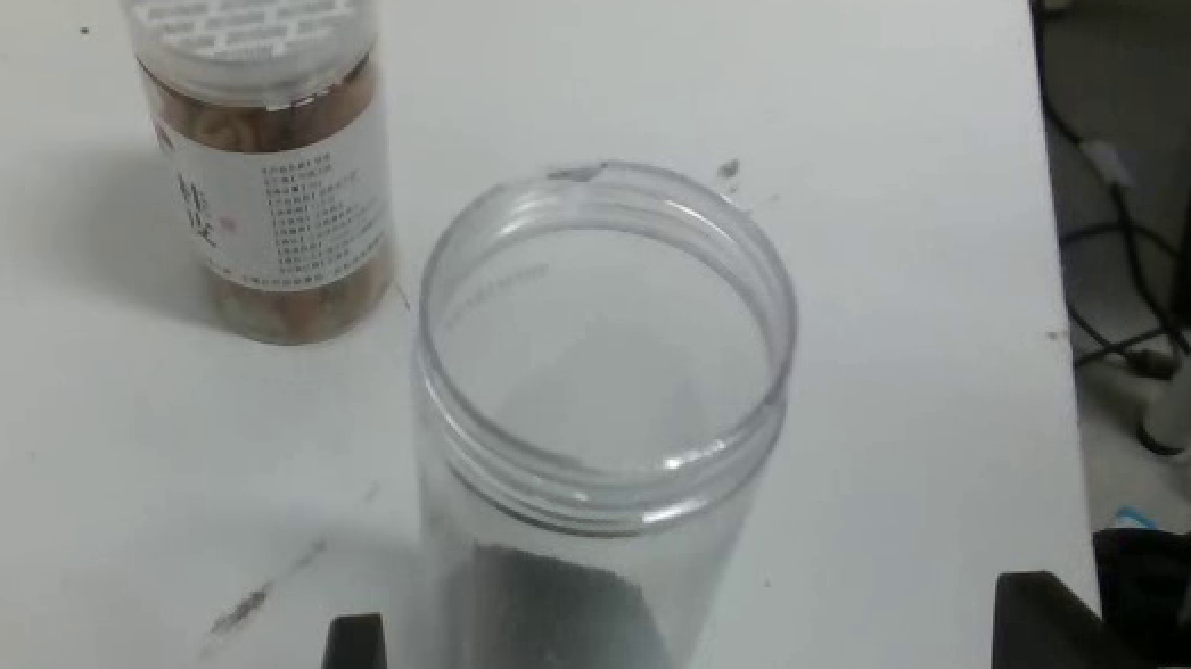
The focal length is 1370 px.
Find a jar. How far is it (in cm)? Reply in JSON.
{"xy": [606, 335], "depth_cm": 21.4}
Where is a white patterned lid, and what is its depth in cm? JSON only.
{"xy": [242, 17], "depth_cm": 33.2}
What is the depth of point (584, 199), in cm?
22.2
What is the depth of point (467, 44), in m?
0.49
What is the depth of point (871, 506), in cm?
40.0
